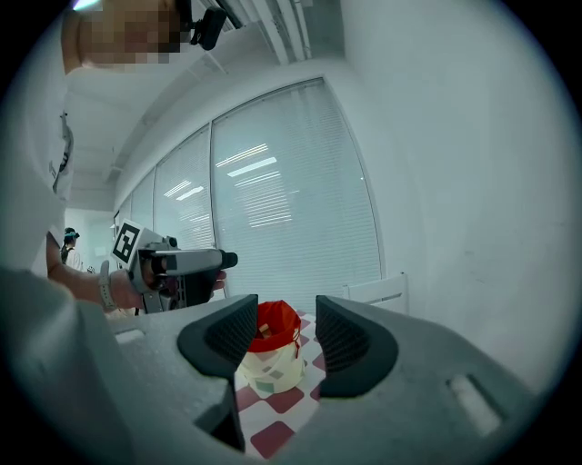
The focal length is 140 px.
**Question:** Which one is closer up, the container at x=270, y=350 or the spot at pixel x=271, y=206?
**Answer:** It looks like the container at x=270, y=350 is nearer.

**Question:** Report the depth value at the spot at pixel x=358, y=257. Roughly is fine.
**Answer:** Approximately 72 centimetres.

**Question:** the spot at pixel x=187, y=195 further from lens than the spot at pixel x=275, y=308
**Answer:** Yes.

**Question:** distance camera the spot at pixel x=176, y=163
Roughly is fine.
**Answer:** The spot at pixel x=176, y=163 sits about 121 centimetres away.

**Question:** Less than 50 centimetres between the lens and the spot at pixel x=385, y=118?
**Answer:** No.

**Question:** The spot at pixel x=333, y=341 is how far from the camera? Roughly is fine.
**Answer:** Roughly 7 centimetres.

